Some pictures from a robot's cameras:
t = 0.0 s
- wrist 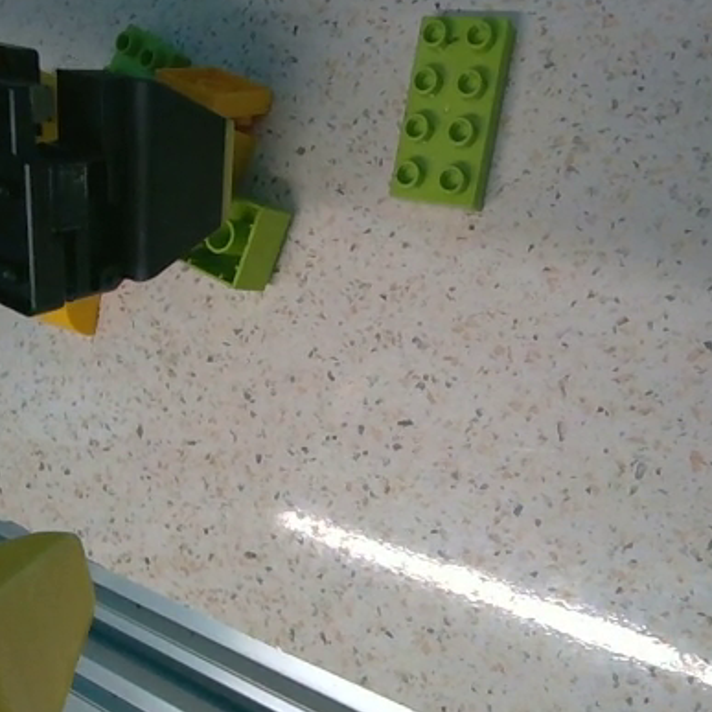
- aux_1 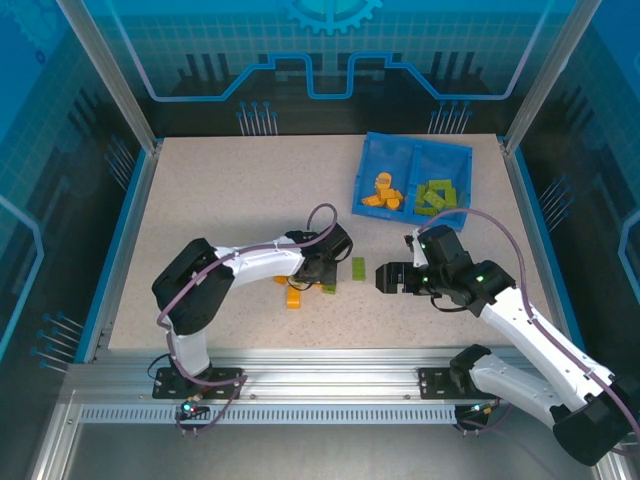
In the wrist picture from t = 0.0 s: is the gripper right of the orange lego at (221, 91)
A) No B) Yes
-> B
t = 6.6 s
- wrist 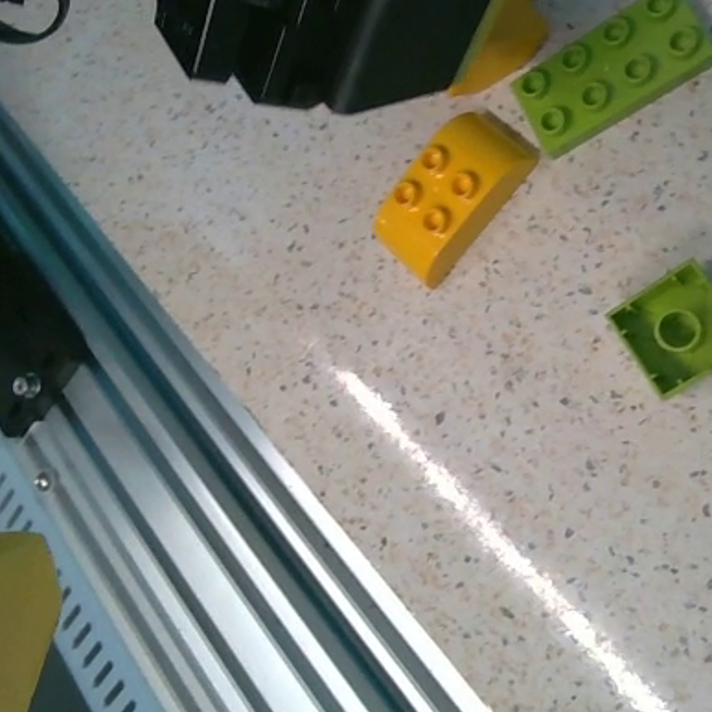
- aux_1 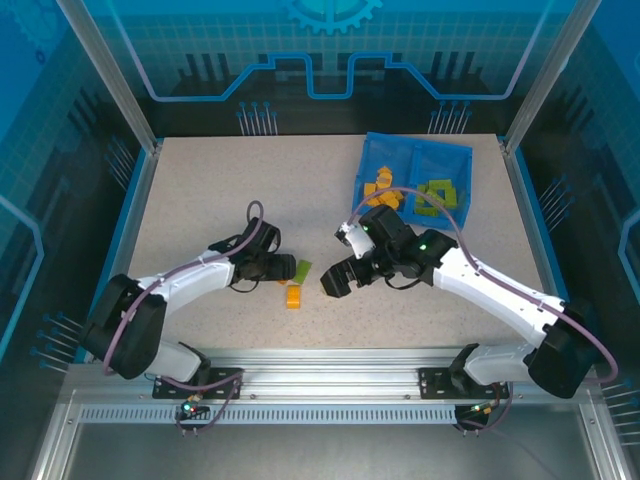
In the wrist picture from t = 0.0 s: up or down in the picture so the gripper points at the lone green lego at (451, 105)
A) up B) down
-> A
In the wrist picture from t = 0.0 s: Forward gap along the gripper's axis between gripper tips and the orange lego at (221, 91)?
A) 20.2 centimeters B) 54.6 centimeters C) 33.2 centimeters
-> A
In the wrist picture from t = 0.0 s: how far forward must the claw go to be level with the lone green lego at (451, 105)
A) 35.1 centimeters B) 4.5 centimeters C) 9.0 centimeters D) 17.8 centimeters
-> D
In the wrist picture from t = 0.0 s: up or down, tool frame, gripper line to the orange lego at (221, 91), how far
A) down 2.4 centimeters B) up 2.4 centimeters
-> B
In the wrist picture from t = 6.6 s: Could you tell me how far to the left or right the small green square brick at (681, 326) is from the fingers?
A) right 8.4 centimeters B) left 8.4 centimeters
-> A
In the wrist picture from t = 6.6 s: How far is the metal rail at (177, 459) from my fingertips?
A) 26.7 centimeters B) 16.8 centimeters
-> A
